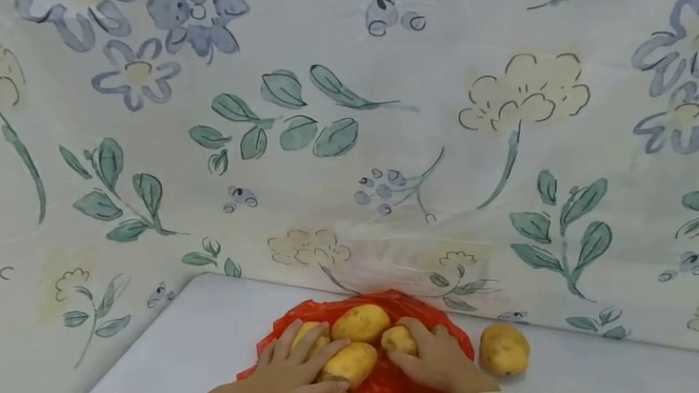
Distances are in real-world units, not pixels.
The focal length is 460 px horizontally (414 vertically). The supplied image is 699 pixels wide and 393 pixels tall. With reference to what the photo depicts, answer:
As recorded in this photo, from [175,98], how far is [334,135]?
19.7 cm

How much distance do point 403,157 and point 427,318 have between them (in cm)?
27.4

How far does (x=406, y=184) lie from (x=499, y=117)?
14.7 cm

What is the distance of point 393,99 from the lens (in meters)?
0.535

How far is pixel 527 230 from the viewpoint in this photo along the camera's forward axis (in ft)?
1.891

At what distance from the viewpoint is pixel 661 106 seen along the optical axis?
0.471m

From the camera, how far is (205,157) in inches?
25.37

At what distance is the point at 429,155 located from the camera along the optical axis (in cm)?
56.6

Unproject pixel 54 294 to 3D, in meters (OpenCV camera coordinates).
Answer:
(-0.331, 0.124, 0.538)

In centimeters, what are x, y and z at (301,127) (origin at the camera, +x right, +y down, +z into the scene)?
(-5.8, -9.2, 59.1)

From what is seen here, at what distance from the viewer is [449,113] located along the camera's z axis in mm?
533

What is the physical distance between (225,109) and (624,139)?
465 mm

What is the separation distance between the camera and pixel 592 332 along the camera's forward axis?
0.668m

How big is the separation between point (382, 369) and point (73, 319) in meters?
0.388

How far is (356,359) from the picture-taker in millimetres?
567

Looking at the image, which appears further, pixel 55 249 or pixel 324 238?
pixel 324 238

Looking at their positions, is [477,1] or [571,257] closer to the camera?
[477,1]

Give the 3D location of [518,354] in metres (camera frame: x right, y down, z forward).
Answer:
(0.229, 0.236, 0.585)

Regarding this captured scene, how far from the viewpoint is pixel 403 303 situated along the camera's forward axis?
66.7 cm

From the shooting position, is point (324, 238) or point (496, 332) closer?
point (496, 332)

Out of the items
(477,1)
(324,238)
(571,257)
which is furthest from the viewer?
(324,238)

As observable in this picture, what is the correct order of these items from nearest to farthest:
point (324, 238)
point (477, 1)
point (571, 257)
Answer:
point (477, 1), point (571, 257), point (324, 238)

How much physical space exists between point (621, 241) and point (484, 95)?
0.274 metres
